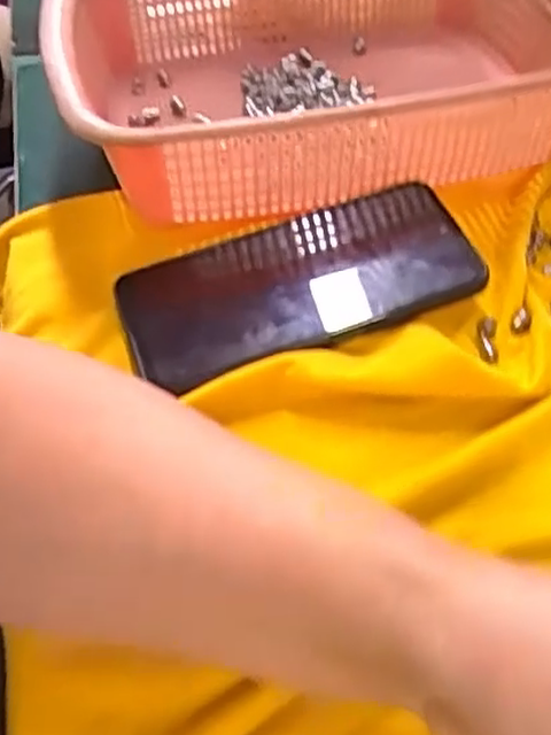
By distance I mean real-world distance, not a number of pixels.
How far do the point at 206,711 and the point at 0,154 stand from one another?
985 mm

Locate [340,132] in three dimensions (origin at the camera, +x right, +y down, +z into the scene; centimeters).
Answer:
(3.0, -10.9, 36.5)

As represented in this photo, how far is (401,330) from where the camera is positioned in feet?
1.146

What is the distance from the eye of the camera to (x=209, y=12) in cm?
51.3

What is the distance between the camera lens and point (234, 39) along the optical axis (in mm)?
534

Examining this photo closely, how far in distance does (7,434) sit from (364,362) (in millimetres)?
156

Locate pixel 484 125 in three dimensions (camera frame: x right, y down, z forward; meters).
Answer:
(0.103, -0.119, 0.383)

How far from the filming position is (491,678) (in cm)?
18.2

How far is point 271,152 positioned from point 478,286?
0.377 ft

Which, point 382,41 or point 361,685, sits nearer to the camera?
point 361,685

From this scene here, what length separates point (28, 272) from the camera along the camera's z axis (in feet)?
1.285

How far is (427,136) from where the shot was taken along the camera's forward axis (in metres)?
0.382

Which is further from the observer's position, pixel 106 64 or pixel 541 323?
pixel 106 64

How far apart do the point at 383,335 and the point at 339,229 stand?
0.088 m

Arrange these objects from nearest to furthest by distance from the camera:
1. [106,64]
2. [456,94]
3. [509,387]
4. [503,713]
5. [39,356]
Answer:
[503,713] < [39,356] < [509,387] < [456,94] < [106,64]

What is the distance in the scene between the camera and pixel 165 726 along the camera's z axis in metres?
0.254

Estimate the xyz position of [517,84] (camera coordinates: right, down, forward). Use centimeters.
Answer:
(11.3, -13.2, 36.2)

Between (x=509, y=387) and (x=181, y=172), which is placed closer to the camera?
(x=509, y=387)

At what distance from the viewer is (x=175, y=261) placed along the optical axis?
38.4cm

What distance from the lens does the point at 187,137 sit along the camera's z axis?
0.350 metres

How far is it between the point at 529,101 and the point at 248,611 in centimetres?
28.5

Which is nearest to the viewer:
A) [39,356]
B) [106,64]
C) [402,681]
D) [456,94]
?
[402,681]

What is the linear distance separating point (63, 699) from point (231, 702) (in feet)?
0.177
